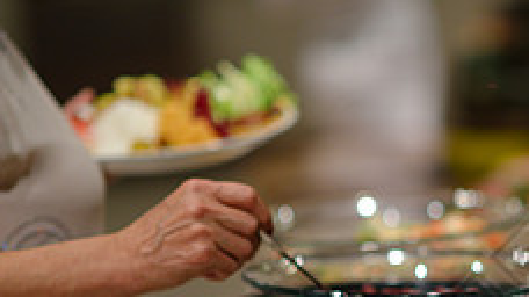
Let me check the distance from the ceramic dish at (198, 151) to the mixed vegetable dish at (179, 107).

0.4 ft.

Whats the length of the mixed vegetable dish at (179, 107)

0.8 ft.

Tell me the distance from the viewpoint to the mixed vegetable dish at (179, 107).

6.6 ft.

